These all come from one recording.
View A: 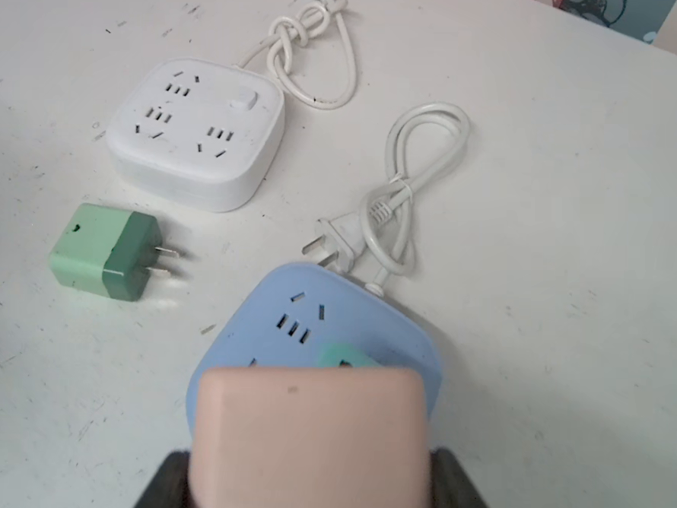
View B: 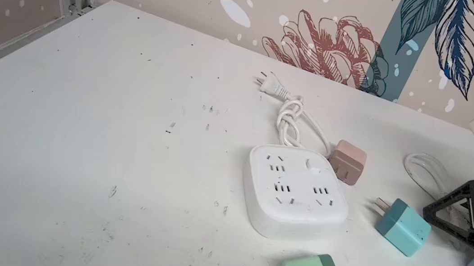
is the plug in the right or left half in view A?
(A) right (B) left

B

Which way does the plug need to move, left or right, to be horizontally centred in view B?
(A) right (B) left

B

